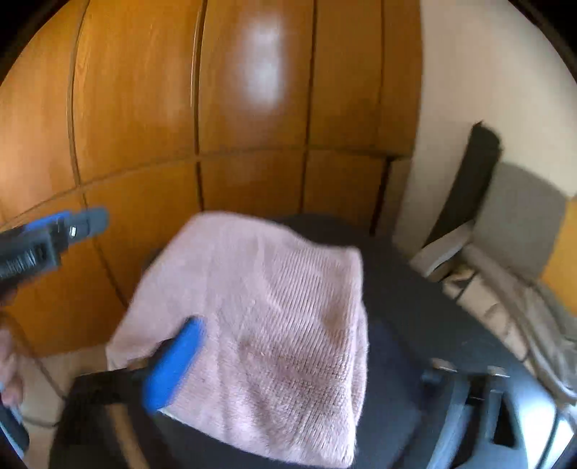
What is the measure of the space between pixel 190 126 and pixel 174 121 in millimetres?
51

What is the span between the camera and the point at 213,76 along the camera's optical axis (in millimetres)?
447

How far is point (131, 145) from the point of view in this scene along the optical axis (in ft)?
1.389

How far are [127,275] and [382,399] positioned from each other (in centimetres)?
74.5

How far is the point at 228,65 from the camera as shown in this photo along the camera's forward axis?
44.7cm

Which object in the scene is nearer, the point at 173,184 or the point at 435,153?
the point at 173,184

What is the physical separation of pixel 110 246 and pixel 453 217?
146.2cm

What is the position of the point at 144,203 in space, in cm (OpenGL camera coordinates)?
(-40.0, 13.5, -52.3)

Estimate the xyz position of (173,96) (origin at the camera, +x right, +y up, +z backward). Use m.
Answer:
(-0.299, 0.408, -0.424)

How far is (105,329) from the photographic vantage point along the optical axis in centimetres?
59.4

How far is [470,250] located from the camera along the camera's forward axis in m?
0.704

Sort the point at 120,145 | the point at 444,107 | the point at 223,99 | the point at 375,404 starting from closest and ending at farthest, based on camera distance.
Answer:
the point at 375,404, the point at 120,145, the point at 223,99, the point at 444,107

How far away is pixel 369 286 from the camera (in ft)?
1.411

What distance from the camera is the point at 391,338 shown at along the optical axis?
0.320 metres

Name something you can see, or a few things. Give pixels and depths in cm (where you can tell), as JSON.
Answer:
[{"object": "black strip", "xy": [469, 180], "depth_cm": 77.2}, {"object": "round black table", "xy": [426, 318], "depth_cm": 35.4}, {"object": "folded pink knit garment", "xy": [274, 325]}]

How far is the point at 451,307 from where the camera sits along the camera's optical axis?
375 mm

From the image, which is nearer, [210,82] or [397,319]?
[397,319]

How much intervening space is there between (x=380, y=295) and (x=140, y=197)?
64.5 centimetres
